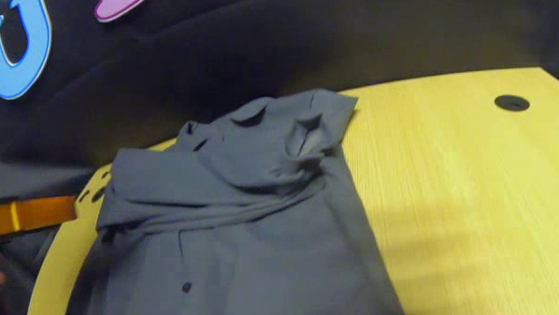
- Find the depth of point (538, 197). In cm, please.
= 20.4
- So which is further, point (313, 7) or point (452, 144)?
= point (313, 7)
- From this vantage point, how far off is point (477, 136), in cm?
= 30.9
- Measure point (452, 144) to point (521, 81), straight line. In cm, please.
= 25.0
